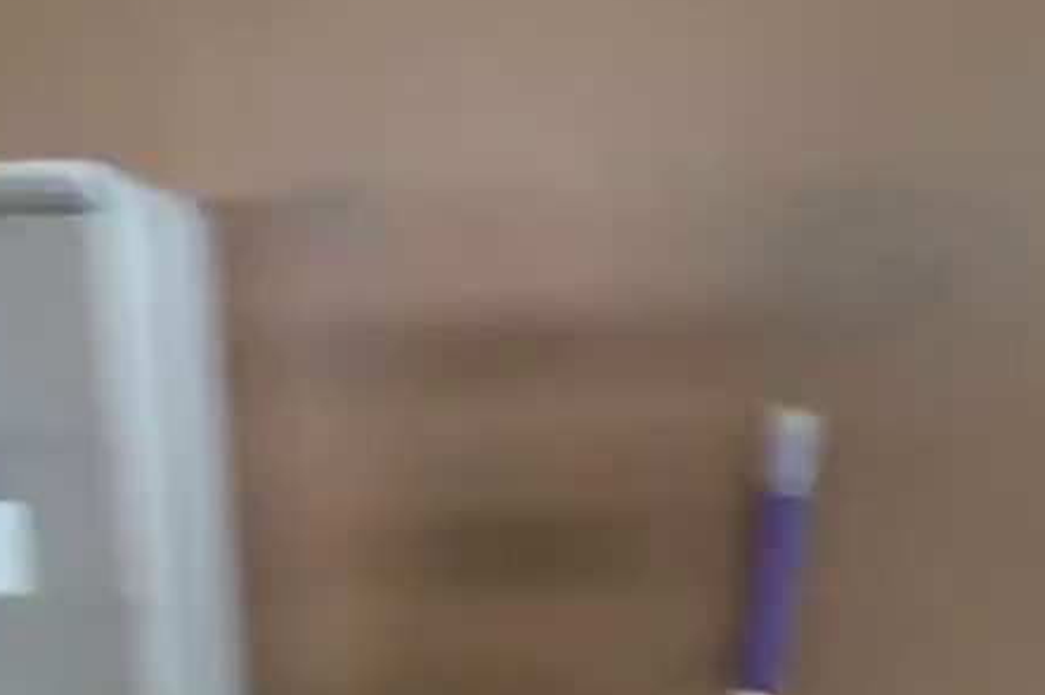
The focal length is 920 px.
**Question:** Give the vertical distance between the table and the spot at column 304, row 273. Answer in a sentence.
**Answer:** Its height is 0.0cm.

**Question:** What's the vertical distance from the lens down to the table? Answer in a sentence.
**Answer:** It's 37.9cm up.

